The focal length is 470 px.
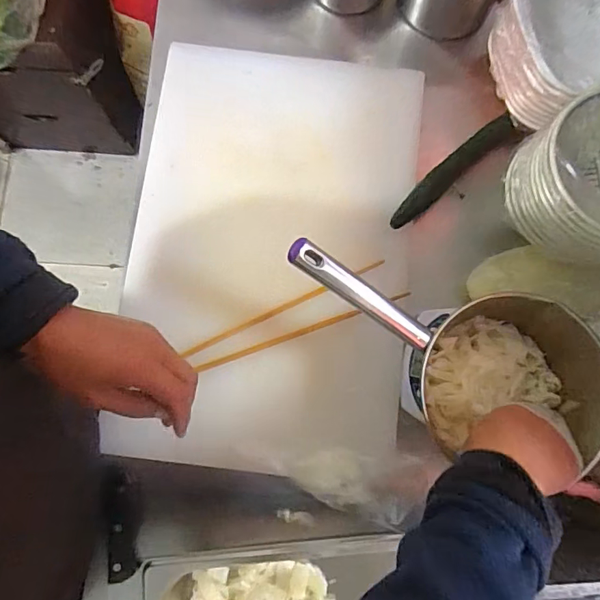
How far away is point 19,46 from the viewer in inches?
35.46

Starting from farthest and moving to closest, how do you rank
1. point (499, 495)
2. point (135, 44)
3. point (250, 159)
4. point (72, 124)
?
point (72, 124), point (135, 44), point (250, 159), point (499, 495)

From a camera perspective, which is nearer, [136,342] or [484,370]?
[136,342]

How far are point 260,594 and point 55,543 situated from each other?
23.6 cm

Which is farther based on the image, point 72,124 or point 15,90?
point 72,124

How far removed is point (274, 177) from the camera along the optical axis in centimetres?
62.1

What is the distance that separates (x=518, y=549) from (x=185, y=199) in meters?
0.512

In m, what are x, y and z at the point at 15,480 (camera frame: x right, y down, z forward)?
(-0.312, 0.198, 0.520)

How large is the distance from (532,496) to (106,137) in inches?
52.68

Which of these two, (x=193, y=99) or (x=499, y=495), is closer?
(x=499, y=495)

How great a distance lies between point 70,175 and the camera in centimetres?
142.8

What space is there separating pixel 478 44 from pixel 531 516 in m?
0.658

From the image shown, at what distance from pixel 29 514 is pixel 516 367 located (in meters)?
0.559

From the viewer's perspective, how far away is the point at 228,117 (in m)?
0.632

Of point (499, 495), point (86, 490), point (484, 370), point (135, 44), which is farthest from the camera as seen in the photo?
point (135, 44)

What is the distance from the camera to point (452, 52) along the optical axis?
2.367 ft

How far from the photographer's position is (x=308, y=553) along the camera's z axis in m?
0.470

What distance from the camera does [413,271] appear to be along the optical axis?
70.3 cm

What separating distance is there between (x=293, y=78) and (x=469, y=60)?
0.283m

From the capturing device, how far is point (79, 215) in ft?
4.693

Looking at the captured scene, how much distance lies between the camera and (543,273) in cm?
56.4

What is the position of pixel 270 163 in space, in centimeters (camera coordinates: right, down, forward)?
(-3.9, -18.0, 62.7)

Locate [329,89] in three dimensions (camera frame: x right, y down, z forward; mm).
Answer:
(41, -293, 658)
